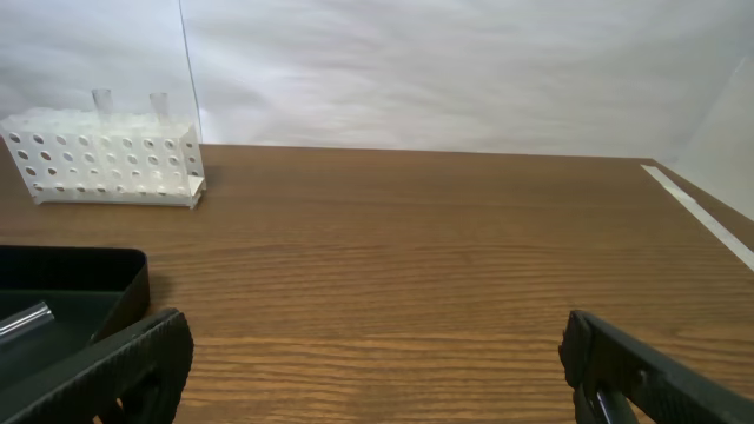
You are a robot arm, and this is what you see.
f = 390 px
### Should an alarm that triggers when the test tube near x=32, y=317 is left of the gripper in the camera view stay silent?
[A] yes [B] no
B

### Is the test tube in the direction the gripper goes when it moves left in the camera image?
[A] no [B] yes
B

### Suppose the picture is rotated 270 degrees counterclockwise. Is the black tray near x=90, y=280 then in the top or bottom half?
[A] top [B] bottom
A

